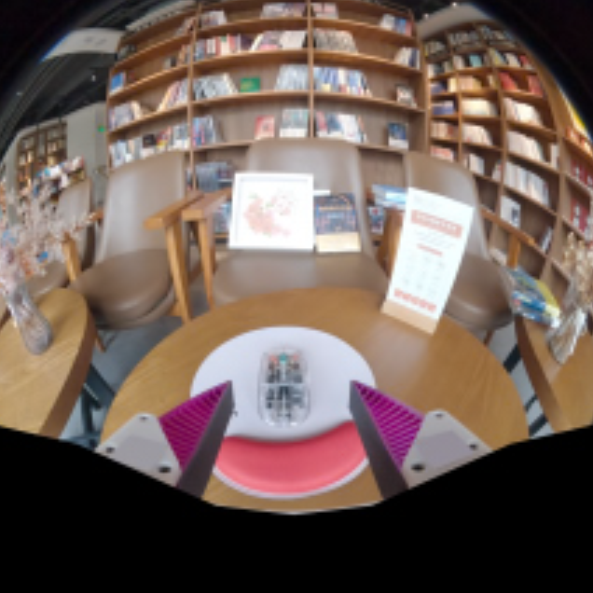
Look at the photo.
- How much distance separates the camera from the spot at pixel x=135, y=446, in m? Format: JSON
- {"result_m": 0.067}
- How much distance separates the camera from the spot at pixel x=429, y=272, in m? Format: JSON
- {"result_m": 0.348}
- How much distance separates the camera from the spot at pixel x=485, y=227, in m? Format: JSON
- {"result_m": 2.111}
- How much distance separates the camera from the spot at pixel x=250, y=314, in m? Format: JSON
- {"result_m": 0.414}
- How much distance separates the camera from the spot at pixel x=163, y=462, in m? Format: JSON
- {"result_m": 0.063}
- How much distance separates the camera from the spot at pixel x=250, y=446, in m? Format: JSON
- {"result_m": 0.213}
